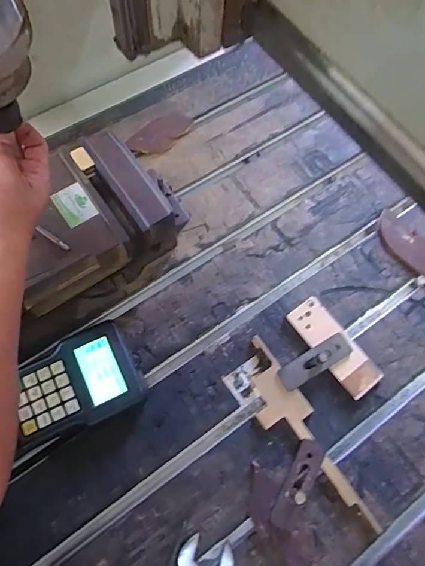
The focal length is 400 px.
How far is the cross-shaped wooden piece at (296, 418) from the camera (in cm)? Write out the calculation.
Endpoints: (256, 375), (377, 533)
True size ≈ 23.7 cm
Apparent size = √((377 - 256)² + (533 - 375)²) = 199 px
Distance = focal length × true size / apparent size = 400 × 23.7 / 199 = 47.6 cm
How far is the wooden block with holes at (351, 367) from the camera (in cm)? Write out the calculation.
Endpoints: (298, 306), (371, 389)
True size ≈ 14.3 cm
Apparent size = √((371 - 298)² + (389 - 306)²) = 111 px
Distance = focal length × true size / apparent size = 400 × 14.3 / 111 = 51.5 cm
